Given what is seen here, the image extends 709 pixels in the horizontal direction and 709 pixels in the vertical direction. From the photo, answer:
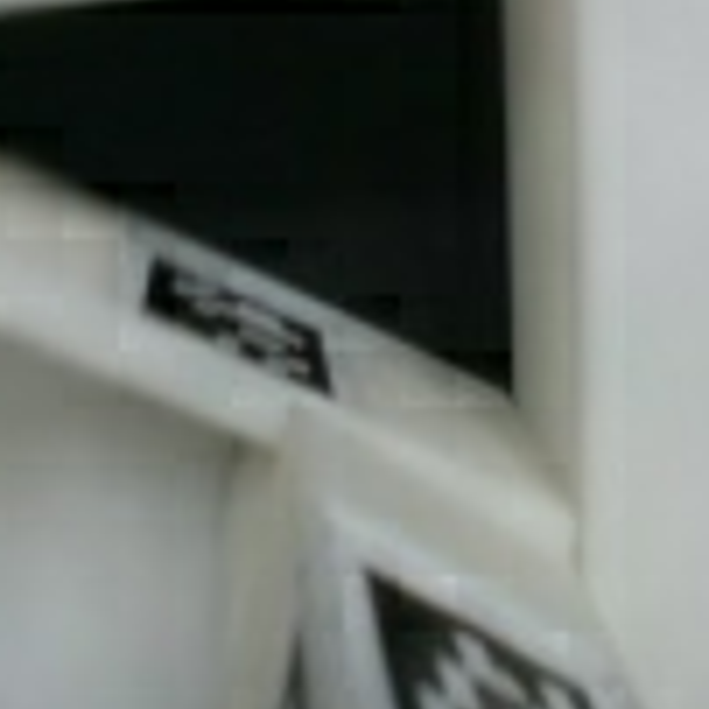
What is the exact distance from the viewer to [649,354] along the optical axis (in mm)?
109

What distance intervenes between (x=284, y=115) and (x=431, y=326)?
2.3 centimetres

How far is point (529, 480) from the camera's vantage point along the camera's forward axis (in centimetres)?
11.8

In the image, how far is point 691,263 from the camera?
10.8cm

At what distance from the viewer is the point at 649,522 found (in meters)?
0.111

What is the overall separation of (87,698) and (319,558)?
0.058 metres

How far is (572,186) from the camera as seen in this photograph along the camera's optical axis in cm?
11.0

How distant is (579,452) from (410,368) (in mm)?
26

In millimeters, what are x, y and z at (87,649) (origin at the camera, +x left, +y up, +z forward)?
(32, -20, 134)

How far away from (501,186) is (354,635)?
0.064 meters

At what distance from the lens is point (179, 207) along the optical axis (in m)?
0.131

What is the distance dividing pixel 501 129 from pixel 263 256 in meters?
0.030

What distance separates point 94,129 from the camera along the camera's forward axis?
0.424 ft

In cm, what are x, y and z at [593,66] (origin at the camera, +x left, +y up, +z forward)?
(-2.3, 1.5, 10.5)

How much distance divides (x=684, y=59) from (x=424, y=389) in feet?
0.120

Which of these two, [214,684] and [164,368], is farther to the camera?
[214,684]

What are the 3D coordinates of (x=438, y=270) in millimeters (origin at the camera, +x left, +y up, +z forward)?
(-10, 6, 136)

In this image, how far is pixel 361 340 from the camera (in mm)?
130

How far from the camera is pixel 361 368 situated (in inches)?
4.89

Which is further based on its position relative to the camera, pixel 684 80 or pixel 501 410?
pixel 501 410
